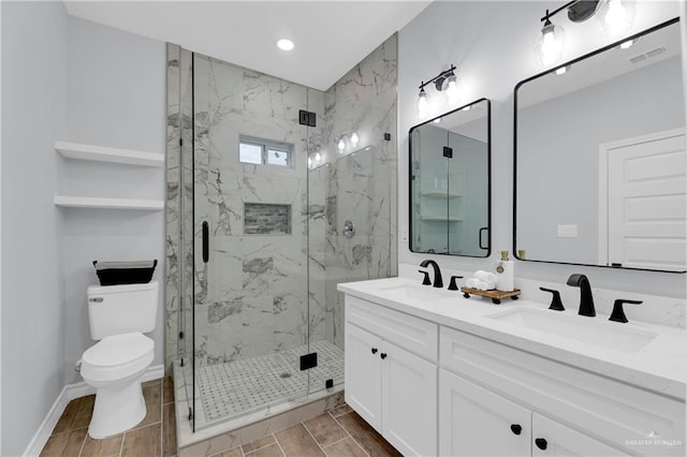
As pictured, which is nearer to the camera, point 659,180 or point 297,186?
point 659,180

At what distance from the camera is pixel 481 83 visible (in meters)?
1.80

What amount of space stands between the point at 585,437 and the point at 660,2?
1.57 m

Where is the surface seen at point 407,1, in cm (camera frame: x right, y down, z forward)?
(44, -156, 210)

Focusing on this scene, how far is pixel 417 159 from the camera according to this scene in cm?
221

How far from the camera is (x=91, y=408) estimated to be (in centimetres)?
213

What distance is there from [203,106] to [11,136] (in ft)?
3.15

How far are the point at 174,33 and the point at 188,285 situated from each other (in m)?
2.01

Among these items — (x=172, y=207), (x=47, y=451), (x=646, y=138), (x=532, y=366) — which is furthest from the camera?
(x=172, y=207)

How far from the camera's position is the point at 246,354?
2434mm

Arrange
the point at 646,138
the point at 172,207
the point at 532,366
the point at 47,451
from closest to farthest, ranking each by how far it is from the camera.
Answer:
the point at 532,366
the point at 646,138
the point at 47,451
the point at 172,207

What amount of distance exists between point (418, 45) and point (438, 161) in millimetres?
909

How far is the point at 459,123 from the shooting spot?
190cm

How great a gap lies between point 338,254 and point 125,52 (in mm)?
2372

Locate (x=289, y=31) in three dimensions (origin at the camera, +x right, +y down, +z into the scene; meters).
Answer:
(-0.42, -1.54, 2.39)

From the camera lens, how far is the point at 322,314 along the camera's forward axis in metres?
2.55

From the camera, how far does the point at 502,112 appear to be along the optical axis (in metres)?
1.67

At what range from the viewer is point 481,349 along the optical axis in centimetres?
115

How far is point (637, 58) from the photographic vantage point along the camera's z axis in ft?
3.96

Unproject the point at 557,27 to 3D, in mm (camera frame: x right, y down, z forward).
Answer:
(980, -921, 1402)

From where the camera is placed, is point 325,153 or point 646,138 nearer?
point 646,138

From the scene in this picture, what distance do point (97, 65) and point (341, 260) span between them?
96.0 inches

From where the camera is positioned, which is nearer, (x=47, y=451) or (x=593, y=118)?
(x=593, y=118)
